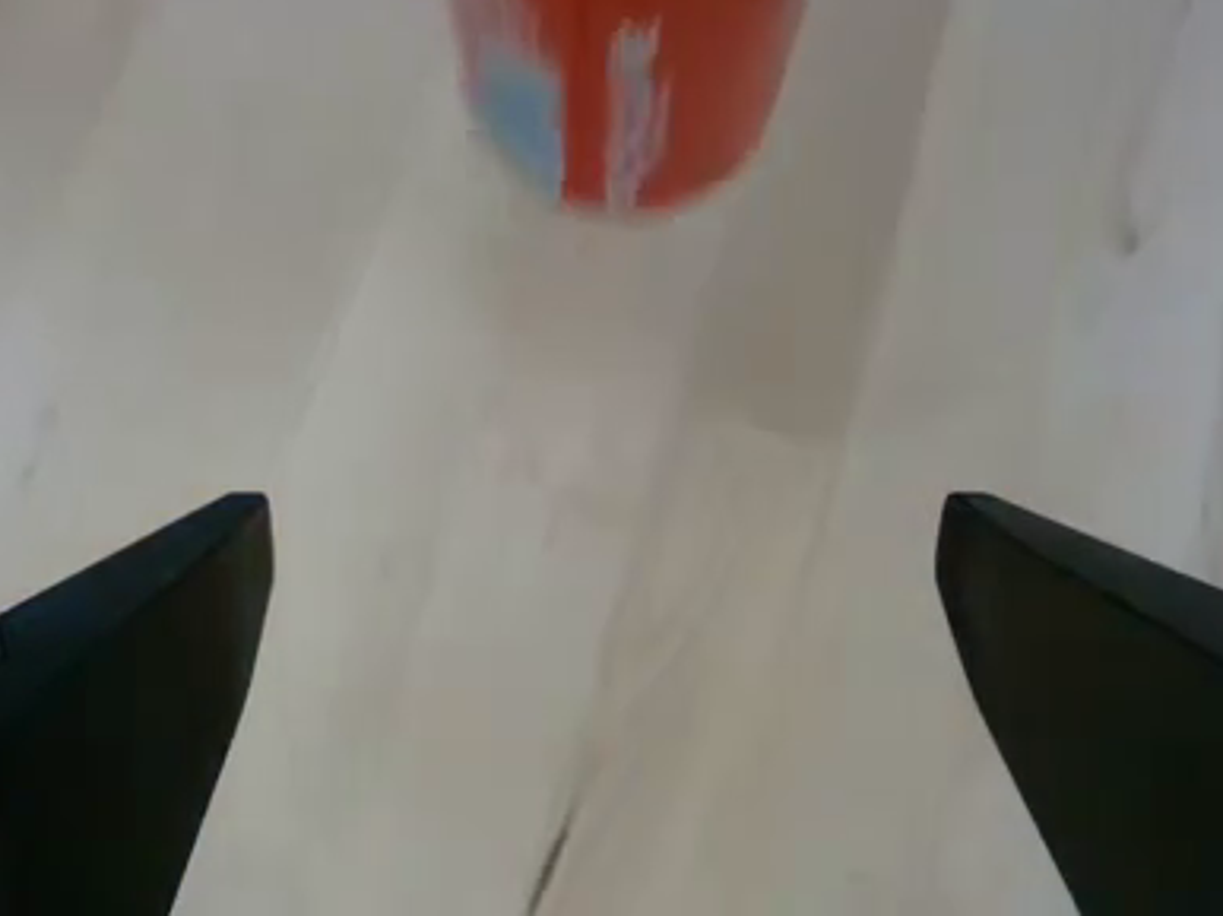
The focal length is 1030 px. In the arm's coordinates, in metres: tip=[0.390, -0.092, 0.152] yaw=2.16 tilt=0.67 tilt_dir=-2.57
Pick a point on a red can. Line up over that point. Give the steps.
Red can: at (613, 77)
Spot straight below the gripper: (533, 628)
Error right in the image ≈ 0.009 m
Error up in the image ≈ 0.078 m
Image right, in the arm's axes = (cos(yaw), sin(yaw)) = (cos(2.16), sin(2.16)) = (-0.556, 0.831)
Image up, in the arm's axes = (-sin(yaw), cos(yaw)) = (-0.831, -0.556)
Move = error right · image right + error up · image up = 0.009 · (-0.556, 0.831) + 0.078 · (-0.831, -0.556) = (-0.070, -0.036) m
Target = tip + move = (0.390, -0.092) + (-0.070, -0.036) = (0.320, -0.128) m
Distance to move = √((-0.070)² + (-0.036)²) = 0.079 m
Already lined up (within 0.02 m)? 0.079 ≥ 0.02, so no
